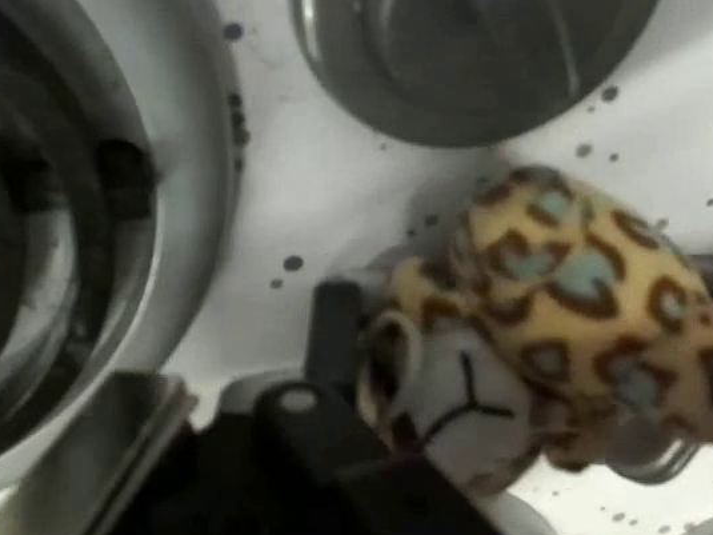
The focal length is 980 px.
farther one between the spot at pixel (x=420, y=490) and the spot at pixel (x=103, y=76) = The spot at pixel (x=103, y=76)
distance the spot at pixel (x=103, y=76) to the stuffed toy at (x=583, y=316) = 0.071 m
the stuffed toy at (x=583, y=316) depth value = 0.135 m
camera range to the spot at pixel (x=53, y=322) = 0.143 m
3D dist the spot at pixel (x=75, y=406) to the spot at pixel (x=53, y=322) = 0.017 m
the spot at pixel (x=32, y=194) distance to camera = 0.127 m
the spot at pixel (x=75, y=406) depth = 0.153 m
